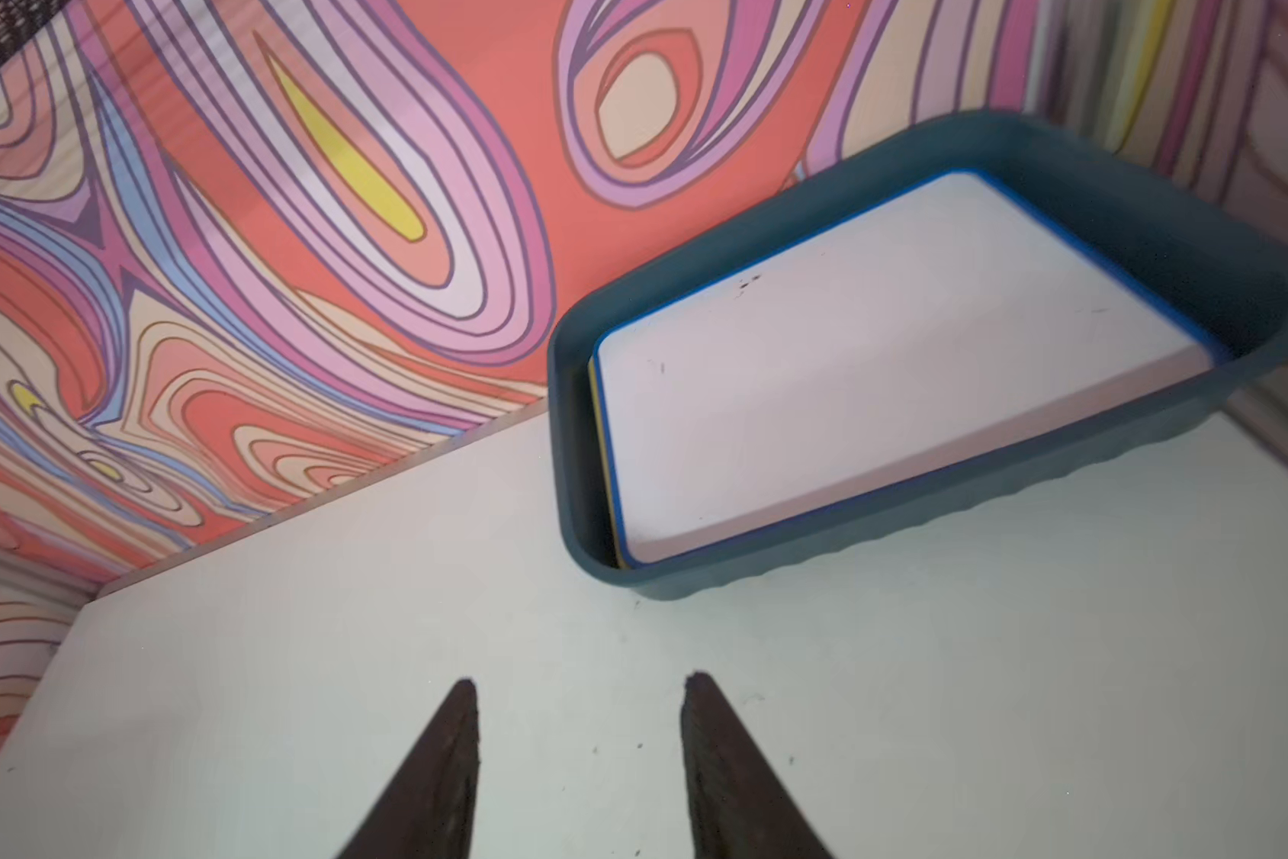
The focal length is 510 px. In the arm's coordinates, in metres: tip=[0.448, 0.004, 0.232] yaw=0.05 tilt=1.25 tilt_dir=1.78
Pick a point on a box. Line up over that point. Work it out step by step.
Box: pixel (567, 460)
Where the gripper would land: (791, 841)
Gap right in the picture ≈ -0.087 m
Gap up in the picture ≈ 0.187 m
Picture right, in the arm's axes = (cos(yaw), sin(yaw)) = (cos(0.05), sin(0.05)) = (0.999, 0.050)
Picture up, in the arm's axes = (-sin(yaw), cos(yaw)) = (-0.050, 0.999)
Move = gap right * picture right + gap up * picture up = -0.087 * (0.999, 0.050) + 0.187 * (-0.050, 0.999) = (-0.096, 0.182) m
New position = tip + move = (0.448, 0.004) + (-0.096, 0.182) = (0.352, 0.186) m
Distance to move = sqrt((-0.096)^2 + 0.182^2) = 0.206 m
Lined up before moving (within 0.02 m)? 0.206 >= 0.02, so no
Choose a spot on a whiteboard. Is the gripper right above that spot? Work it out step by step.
Whiteboard: pixel (891, 365)
Where the gripper would land: (791, 841)
Gap right in the picture ≈ 0.123 m
Gap up in the picture ≈ 0.214 m
Picture right, in the arm's axes = (cos(yaw), sin(yaw)) = (cos(0.05), sin(0.05)) = (0.999, 0.050)
Picture up, in the arm's axes = (-sin(yaw), cos(yaw)) = (-0.050, 0.999)
Move = gap right * picture right + gap up * picture up = 0.123 * (0.999, 0.050) + 0.214 * (-0.050, 0.999) = (0.112, 0.220) m
New position = tip + move = (0.448, 0.004) + (0.112, 0.220) = (0.560, 0.224) m
Distance to move = sqrt(0.112^2 + 0.220^2) = 0.247 m
Lined up (within 0.02 m)? 0.247 >= 0.02, so no
